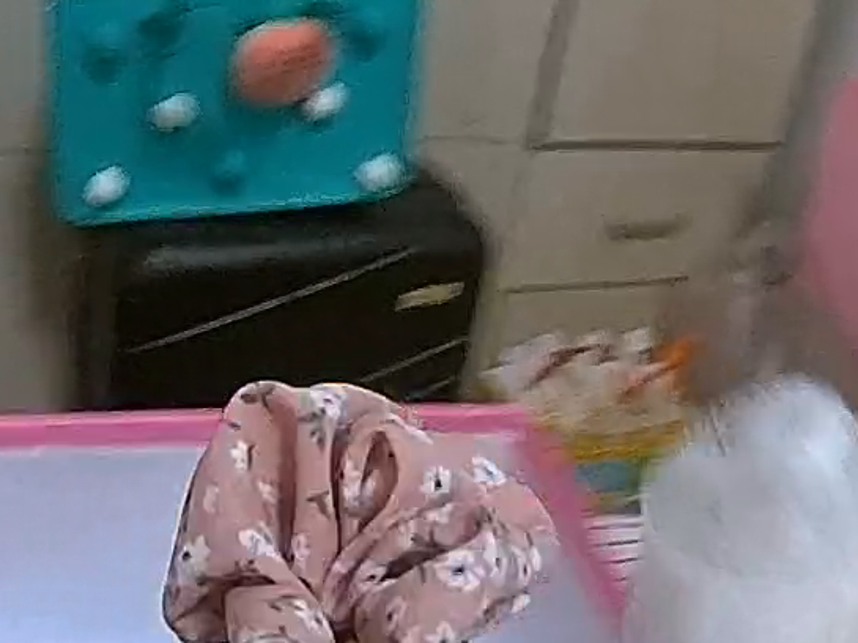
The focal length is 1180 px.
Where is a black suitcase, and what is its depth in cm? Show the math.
Position in the image: (353, 293)
Opposite edges: (78, 296), (479, 285)
Apparent span = √((479 - 78)² + (296 - 285)²) = 401 px
True span ≈ 34.2 cm
Depth = focal length × true span / apparent span = 1180 × 34.2 / 401 = 100.6 cm
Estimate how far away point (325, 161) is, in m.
0.929
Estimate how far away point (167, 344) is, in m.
0.936
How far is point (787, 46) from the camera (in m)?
1.229
